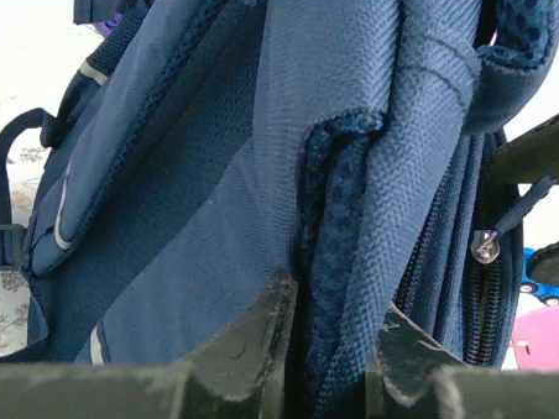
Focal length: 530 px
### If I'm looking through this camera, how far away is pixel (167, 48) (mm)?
Looks like 199 mm.

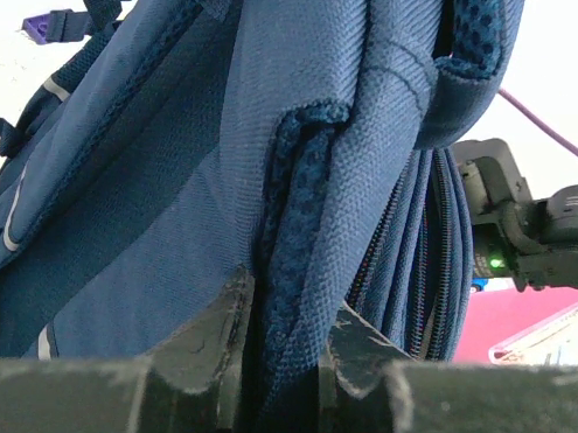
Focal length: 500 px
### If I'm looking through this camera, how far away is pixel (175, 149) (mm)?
Looks like 189 mm.

